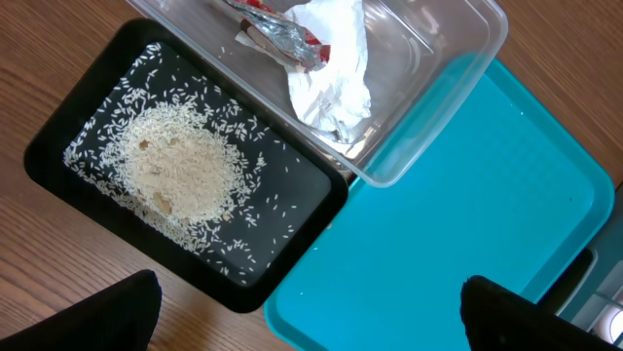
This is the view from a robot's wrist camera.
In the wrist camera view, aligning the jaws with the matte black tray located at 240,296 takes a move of 84 mm left and 217 mm down.
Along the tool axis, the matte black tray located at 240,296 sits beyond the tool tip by 200 mm.
